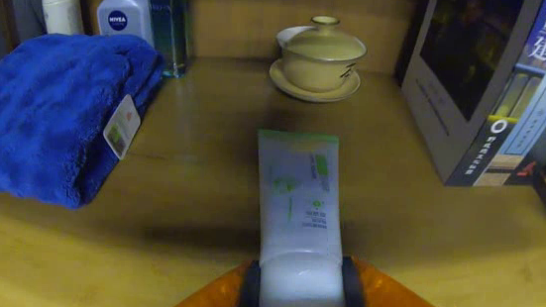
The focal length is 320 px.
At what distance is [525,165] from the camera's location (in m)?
0.228

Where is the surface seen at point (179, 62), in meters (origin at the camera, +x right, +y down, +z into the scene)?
(-0.120, -0.129, 0.378)

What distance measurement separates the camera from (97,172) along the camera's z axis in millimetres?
238

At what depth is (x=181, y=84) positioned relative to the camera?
369 mm

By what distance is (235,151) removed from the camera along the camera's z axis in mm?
282

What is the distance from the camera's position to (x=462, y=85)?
0.230 m

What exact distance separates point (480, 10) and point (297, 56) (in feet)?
0.624

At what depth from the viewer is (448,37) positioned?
9.81 inches

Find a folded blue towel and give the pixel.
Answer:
[48,111]

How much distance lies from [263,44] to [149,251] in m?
0.344

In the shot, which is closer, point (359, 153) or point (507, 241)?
point (507, 241)

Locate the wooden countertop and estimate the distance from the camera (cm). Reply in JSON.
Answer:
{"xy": [127, 234], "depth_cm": 20.8}

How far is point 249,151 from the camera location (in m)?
0.283

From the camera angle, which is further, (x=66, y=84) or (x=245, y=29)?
(x=245, y=29)

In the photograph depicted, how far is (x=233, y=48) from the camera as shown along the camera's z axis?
42.9 cm

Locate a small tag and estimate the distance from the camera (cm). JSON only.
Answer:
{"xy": [122, 127], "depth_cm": 26.6}

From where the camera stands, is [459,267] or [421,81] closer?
[459,267]

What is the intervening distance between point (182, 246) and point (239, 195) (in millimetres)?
64

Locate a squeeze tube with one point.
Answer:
(299, 214)

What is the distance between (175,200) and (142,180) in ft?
0.128

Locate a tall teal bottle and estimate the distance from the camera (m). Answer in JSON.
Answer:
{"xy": [166, 17], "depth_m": 0.328}

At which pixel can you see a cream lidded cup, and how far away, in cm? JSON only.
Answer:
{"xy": [322, 54], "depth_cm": 31.0}

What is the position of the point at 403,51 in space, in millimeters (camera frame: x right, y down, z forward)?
(185, -167, 407)
